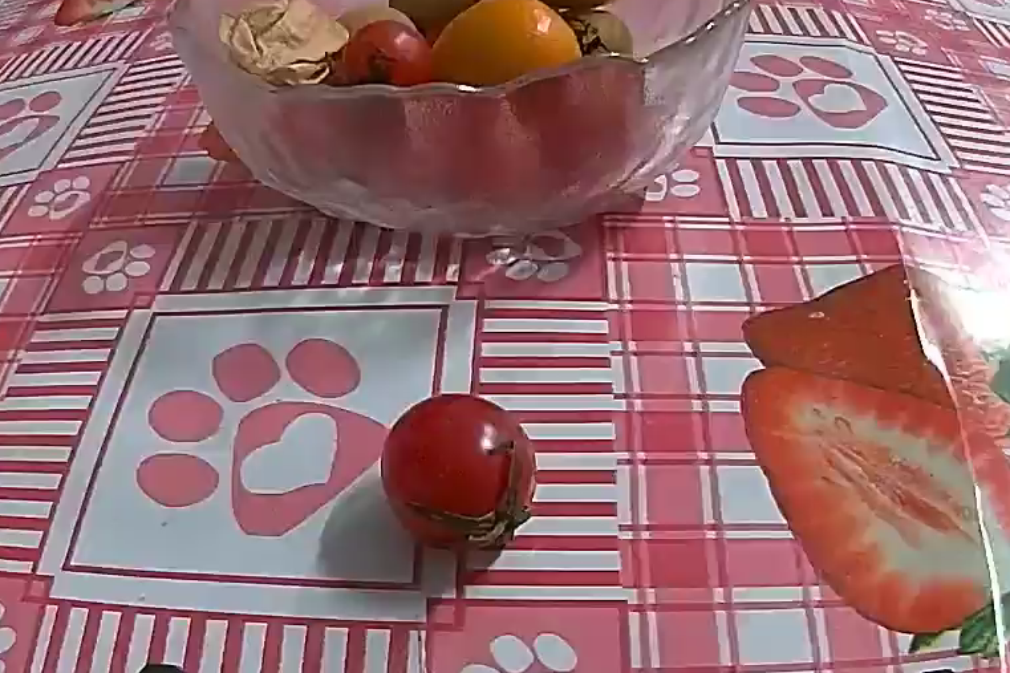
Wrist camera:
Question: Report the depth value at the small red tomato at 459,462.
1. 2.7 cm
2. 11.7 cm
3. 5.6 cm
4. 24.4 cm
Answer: 2

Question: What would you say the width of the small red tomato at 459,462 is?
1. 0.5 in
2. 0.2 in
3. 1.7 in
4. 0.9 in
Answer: 4

